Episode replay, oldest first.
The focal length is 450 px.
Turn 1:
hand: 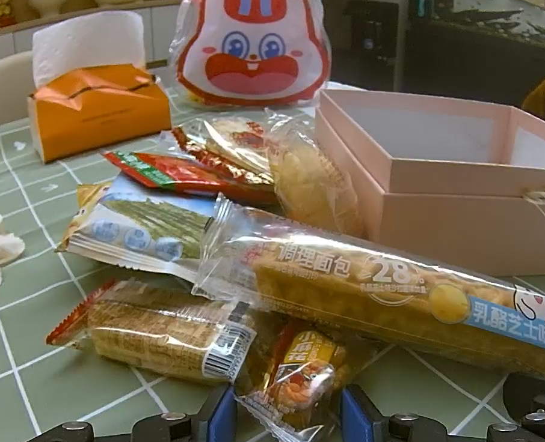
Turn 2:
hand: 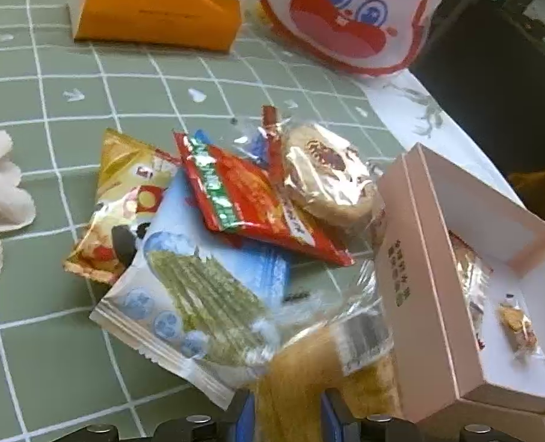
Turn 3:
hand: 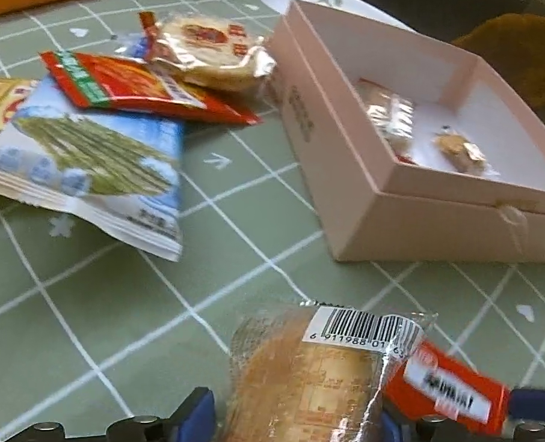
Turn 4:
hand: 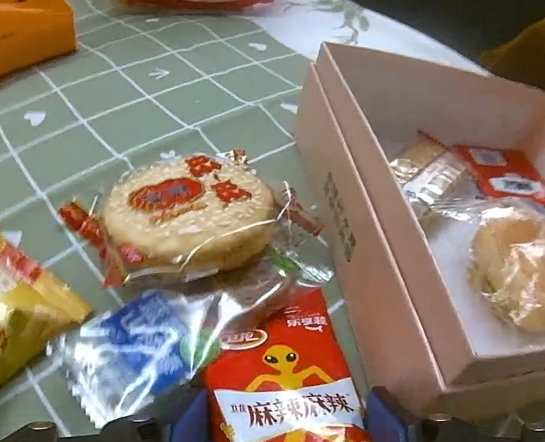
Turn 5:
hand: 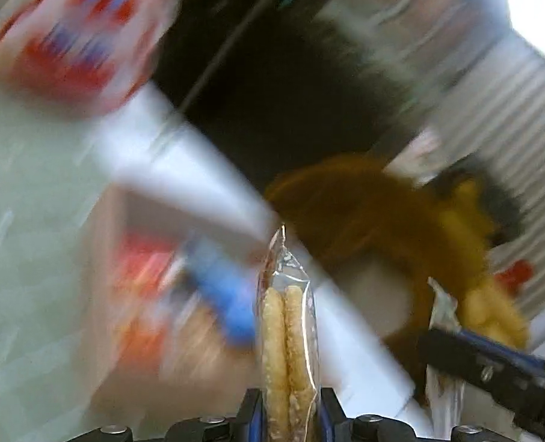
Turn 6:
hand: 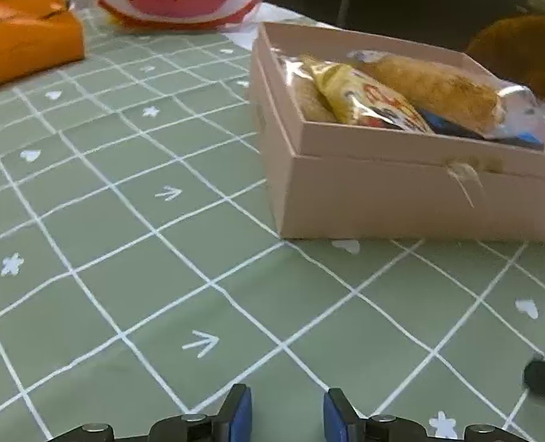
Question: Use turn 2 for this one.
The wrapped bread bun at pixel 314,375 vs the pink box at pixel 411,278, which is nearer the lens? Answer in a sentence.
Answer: The wrapped bread bun is closer to the camera.

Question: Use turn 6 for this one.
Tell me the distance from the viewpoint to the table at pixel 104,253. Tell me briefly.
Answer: 9 inches.

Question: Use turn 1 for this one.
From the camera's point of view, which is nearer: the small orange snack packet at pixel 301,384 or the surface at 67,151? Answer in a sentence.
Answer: The small orange snack packet at pixel 301,384 is closer.

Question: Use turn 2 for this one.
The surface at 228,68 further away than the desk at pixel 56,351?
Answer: yes

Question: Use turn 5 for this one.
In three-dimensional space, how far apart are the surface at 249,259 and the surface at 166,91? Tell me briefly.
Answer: Around 85 inches, point to point.

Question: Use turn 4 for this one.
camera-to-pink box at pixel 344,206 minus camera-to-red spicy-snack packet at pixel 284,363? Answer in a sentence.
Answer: The pink box at pixel 344,206 sits 2 inches further back.

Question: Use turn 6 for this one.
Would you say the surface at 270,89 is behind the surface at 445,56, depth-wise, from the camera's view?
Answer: no

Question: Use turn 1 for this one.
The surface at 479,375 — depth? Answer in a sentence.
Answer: It's roughly 7 inches from the lens.

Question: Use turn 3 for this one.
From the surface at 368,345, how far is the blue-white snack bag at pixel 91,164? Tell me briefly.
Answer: Close to 5 inches.

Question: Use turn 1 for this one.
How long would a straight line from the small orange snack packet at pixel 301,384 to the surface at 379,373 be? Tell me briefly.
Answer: About 2 inches.

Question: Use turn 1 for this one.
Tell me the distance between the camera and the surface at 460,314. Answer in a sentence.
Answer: Its depth is about 6 inches.

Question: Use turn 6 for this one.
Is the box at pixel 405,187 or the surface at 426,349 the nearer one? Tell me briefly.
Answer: Closer: the surface at 426,349

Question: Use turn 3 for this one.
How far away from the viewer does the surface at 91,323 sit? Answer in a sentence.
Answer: It's 7 inches away.

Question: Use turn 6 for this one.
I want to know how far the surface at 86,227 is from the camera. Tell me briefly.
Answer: Maybe 9 inches.

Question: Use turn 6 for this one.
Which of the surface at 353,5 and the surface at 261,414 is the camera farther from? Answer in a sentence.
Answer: My answer is the surface at 353,5.

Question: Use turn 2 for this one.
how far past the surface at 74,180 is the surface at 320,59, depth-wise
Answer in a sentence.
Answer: That's about 10 inches.

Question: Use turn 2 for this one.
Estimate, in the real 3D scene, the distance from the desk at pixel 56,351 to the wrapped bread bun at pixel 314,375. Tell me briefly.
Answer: Roughly 5 inches in a straight line.

